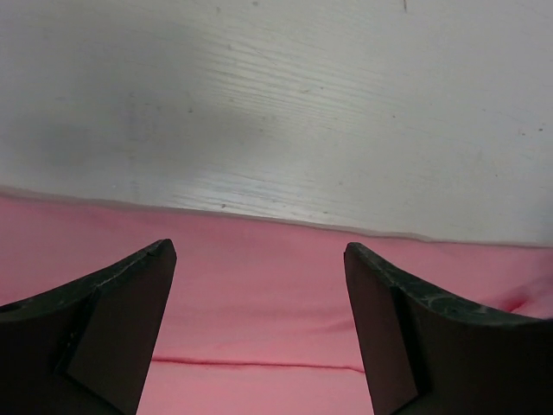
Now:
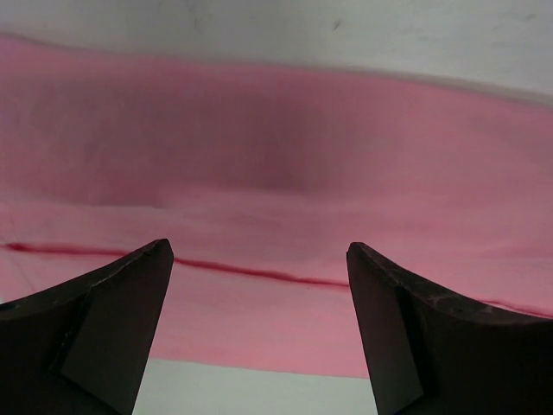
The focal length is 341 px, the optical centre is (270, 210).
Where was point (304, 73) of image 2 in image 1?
[203, 228]
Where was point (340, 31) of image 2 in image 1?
[226, 207]
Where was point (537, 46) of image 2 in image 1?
[334, 225]
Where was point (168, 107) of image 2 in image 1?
[104, 241]
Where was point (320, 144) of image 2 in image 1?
[211, 271]
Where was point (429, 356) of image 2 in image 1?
on the gripper
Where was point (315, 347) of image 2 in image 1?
out of view
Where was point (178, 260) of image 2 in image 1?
hidden
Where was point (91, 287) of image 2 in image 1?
on the gripper
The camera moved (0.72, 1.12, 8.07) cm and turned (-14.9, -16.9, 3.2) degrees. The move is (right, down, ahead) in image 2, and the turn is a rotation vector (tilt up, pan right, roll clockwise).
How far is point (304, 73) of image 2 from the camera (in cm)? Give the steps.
In image 1: (203, 228)
Lens distortion: small
With the camera's turn undone = (203, 228) rotated by (14.9, 16.9, -3.2) degrees = (303, 139)
Parallax in y = 139 − 73 = 66 px
Pixels from centre = 139 − 210 = -71 px
Depth = (focal length × move down − pixels from centre × move ahead) ÷ parallax = (341 × 1.12 − (-71) × 8.07) ÷ 66 = (381.92 − (-572.97)) ÷ 66 = 954.89 ÷ 66 = 14.5 cm
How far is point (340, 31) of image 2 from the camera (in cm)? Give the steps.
In image 1: (226, 207)
Lens distortion: small
With the camera's turn undone = (226, 207) rotated by (14.9, 16.9, -3.2) degrees = (325, 115)
Parallax in y = 115 − 31 = 84 px
Pixels from centre = 115 − 210 = -95 px
Depth = (focal length × move down − pixels from centre × move ahead) ÷ parallax = (341 × 1.12 − (-95) × 8.07) ÷ 84 = (381.92 − (-766.65)) ÷ 84 = 1148.57 ÷ 84 = 13.7 cm
